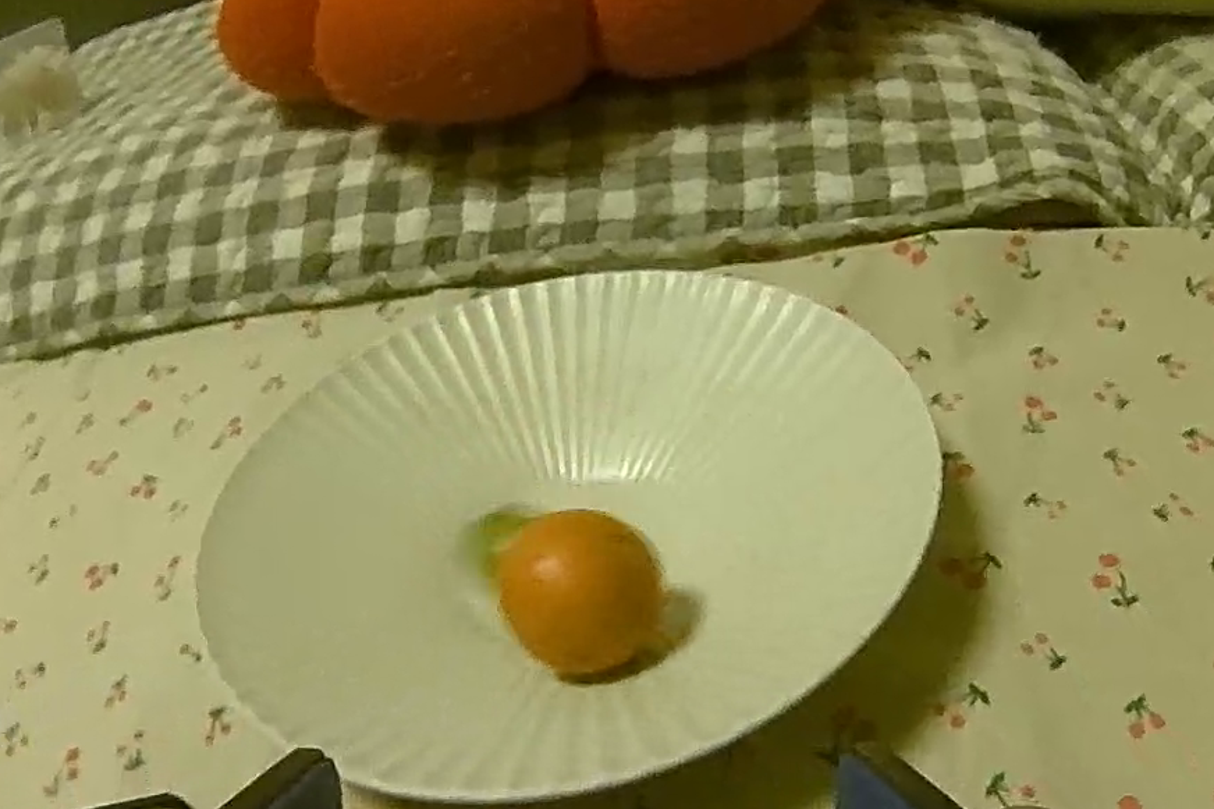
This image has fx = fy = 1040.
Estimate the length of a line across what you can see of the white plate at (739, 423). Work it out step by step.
Real span ≈ 20.3 cm
Edges: (210, 654), (927, 414)
Span in the image = √((927 - 210)² + (654 - 414)²) = 756 px
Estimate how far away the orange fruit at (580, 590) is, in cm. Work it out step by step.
Real span ≈ 4.2 cm
Edges: (561, 512), (601, 673)
Span in the image = √((601 - 561)² + (673 - 512)²) = 166 px
Distance = focal length · real span / span in the image = 1040 · 4.2 / 166 = 26.3 cm
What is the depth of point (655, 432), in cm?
33.3
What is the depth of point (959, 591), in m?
0.276
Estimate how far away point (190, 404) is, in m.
0.432
